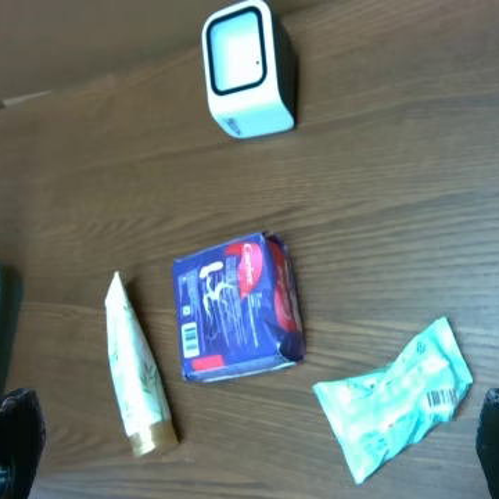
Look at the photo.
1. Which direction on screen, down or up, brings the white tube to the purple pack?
up
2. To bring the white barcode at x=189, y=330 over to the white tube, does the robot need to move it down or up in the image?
down
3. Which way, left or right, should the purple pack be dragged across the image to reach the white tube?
left
